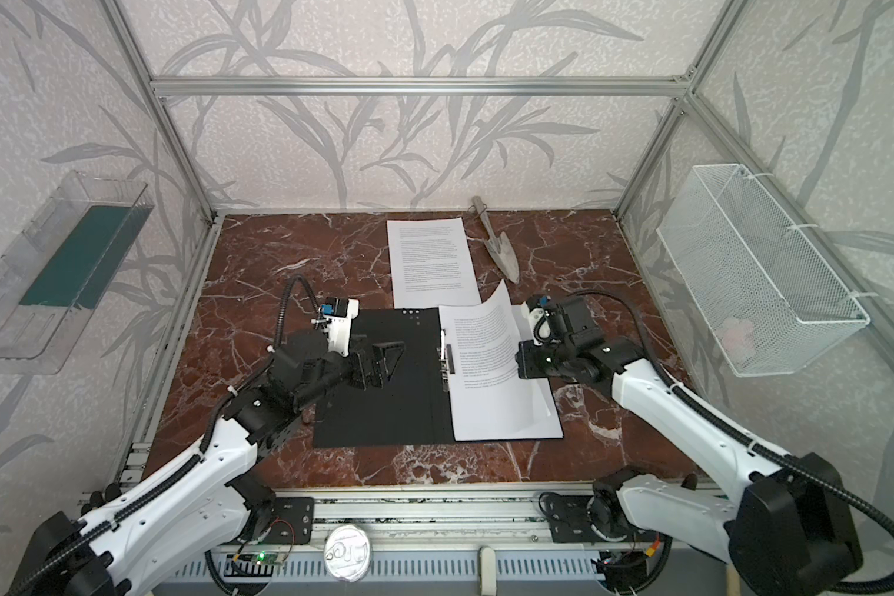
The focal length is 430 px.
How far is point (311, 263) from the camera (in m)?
1.129
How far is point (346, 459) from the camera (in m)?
0.822
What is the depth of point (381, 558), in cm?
72.3
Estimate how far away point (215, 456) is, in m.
0.515
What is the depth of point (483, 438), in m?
0.835
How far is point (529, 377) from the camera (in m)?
0.754
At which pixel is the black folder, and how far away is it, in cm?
(412, 405), 88.3 cm
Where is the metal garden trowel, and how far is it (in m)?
(497, 244), 1.161 m
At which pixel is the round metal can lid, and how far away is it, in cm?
(347, 551), 68.1 cm
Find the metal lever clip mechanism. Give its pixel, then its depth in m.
(446, 365), 0.928 m
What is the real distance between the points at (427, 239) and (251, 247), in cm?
47.5
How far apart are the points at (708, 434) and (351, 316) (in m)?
0.482
